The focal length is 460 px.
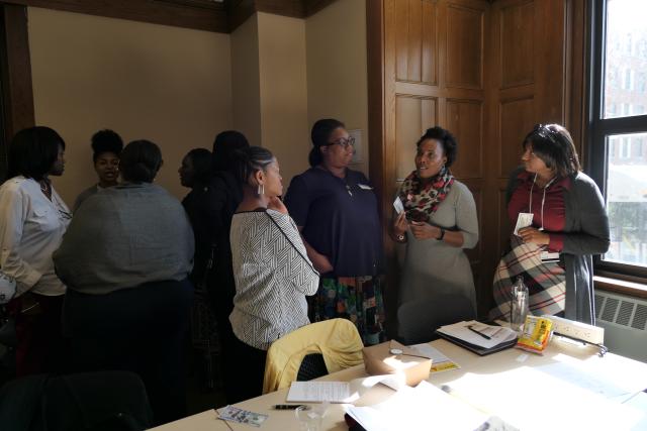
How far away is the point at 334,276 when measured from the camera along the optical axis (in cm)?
246

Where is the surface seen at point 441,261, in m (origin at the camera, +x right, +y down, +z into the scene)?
(0.63, 0.25, 2.49)

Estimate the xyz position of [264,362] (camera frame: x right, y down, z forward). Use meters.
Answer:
(-0.22, 0.55, 1.73)

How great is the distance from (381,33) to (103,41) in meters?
2.05

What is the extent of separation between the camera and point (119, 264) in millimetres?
1778

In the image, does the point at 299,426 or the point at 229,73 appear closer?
the point at 299,426

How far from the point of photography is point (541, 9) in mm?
2758

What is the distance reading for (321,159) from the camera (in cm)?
252

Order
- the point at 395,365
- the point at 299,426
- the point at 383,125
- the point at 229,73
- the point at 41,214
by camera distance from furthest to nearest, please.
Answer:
the point at 229,73, the point at 383,125, the point at 41,214, the point at 395,365, the point at 299,426

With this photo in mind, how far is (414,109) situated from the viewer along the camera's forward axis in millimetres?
2852

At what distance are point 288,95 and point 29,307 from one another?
83.3 inches

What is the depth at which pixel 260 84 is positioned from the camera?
332 centimetres

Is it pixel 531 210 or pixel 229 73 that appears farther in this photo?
pixel 229 73

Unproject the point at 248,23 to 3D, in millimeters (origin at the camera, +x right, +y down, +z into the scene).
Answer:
(-560, -1427, 3432)

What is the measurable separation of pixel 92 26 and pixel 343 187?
2283 mm

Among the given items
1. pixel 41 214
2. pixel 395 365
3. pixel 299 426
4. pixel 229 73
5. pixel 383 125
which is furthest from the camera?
pixel 229 73

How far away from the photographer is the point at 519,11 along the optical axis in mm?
2906

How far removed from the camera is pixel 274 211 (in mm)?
1689

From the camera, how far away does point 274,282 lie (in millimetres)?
1658

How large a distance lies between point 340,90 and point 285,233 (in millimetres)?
1693

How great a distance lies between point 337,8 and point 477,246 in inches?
73.1

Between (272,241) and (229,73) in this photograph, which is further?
(229,73)

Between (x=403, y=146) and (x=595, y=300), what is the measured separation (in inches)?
55.1
